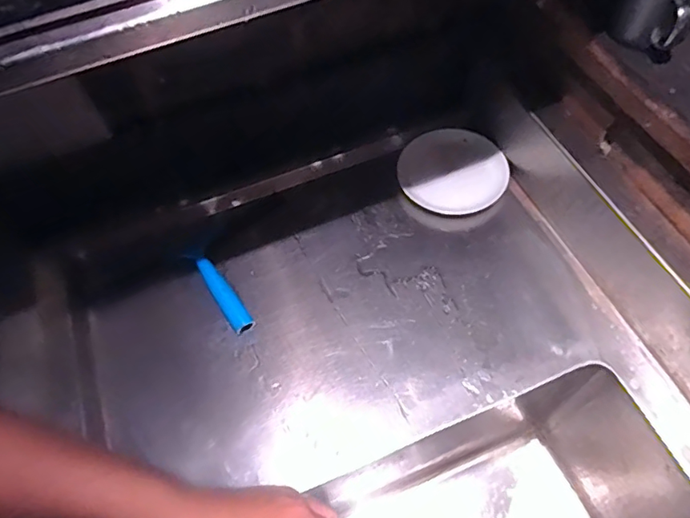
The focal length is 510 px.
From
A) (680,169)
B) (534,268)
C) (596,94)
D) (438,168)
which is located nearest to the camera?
(680,169)

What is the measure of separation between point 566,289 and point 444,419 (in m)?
0.219

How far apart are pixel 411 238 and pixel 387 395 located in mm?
209

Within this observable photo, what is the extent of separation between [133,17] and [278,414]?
16.31 inches

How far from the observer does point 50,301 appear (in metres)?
0.658

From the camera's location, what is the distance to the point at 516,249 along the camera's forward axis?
2.131 feet

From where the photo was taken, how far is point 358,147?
735 millimetres

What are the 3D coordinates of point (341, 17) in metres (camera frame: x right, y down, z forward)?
(-0.004, -0.276, 0.588)

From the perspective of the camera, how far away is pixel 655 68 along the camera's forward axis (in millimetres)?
458

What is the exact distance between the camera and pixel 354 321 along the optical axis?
61.4 centimetres

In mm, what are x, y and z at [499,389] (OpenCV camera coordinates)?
(168, 141, 558)

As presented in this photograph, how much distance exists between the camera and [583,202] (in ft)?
1.922

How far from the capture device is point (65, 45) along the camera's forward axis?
0.264m

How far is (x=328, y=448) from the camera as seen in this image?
1.766ft

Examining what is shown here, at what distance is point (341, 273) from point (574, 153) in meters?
0.309

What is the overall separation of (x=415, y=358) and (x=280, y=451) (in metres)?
0.178

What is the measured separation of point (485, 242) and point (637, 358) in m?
0.215

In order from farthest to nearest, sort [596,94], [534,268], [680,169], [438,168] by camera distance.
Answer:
[438,168], [534,268], [596,94], [680,169]

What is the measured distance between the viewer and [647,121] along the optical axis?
1.662ft

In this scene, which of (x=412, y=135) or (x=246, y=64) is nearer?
(x=246, y=64)

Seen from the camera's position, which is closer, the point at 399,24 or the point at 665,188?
the point at 665,188

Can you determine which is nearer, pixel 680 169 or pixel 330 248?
pixel 680 169

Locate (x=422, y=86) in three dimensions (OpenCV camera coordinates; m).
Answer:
(0.109, -0.243, 0.724)
